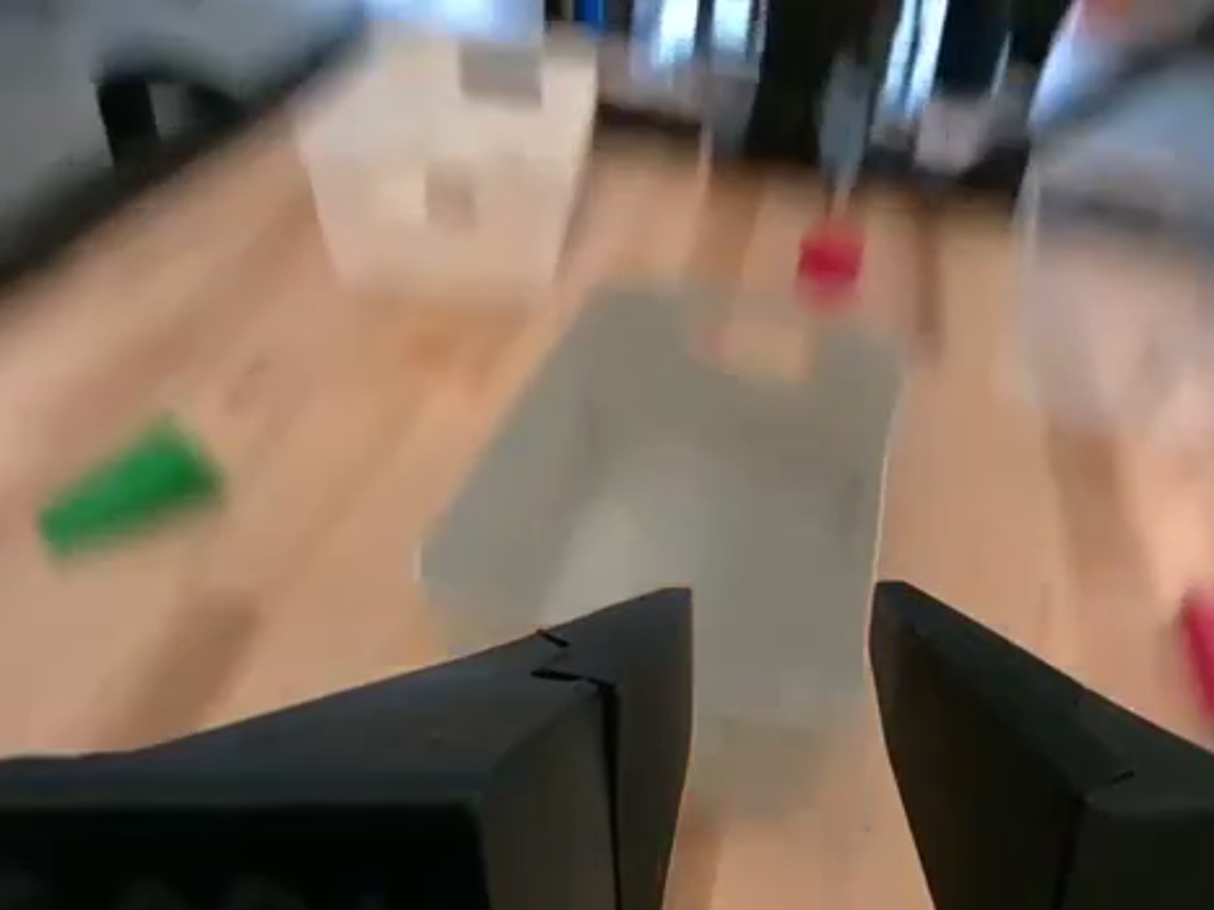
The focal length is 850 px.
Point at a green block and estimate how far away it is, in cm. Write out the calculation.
Location: (157, 479)
Edge pixels: (110, 461), (142, 527)
Size in the image = sqrt((142 - 110)^2 + (527 - 461)^2) = 73 px
True size ≈ 3.0 cm
Distance = focal length * true size / size in the image = 850 * 3.0 / 73 = 34.9 cm
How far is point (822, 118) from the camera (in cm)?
64.5
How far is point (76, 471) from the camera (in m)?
0.35
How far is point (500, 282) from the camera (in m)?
0.47
